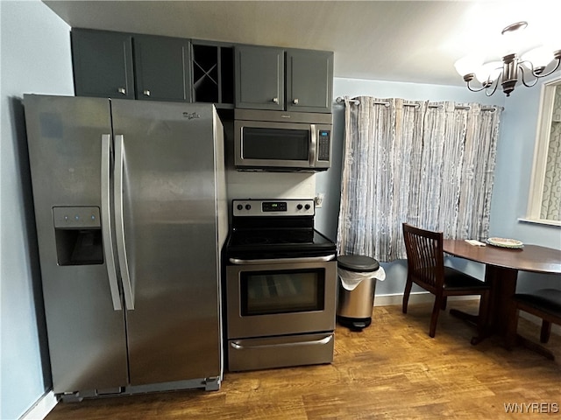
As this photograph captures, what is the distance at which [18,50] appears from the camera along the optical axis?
125cm

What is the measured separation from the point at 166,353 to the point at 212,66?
2.02 m

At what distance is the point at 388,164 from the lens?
2447 mm

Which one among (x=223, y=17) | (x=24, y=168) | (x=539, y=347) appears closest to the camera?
(x=24, y=168)

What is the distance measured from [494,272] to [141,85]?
3153 mm

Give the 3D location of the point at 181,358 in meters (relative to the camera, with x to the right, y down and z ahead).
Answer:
(-0.60, 0.90, 1.48)

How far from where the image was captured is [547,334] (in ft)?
6.63

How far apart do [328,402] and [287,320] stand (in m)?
0.51

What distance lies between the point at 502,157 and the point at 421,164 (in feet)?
3.37

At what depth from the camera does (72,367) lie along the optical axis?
4.59 ft

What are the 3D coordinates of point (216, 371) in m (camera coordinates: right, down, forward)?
(-0.40, 1.01, 1.53)

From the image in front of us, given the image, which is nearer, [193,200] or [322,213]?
[193,200]

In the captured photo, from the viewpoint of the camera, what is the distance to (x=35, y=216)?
1283 millimetres

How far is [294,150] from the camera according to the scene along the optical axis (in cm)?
190

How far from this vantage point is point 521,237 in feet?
8.30

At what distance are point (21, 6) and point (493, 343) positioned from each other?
12.7 feet

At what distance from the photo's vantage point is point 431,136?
97.6 inches

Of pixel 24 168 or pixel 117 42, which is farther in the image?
pixel 117 42

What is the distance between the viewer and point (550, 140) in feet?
7.88

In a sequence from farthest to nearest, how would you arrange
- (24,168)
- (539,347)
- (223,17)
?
(539,347), (223,17), (24,168)

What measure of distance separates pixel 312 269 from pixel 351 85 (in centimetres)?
186

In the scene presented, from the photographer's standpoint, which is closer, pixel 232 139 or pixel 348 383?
pixel 348 383

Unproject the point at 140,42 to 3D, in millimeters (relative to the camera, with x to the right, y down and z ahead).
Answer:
(-958, -1150, 1682)
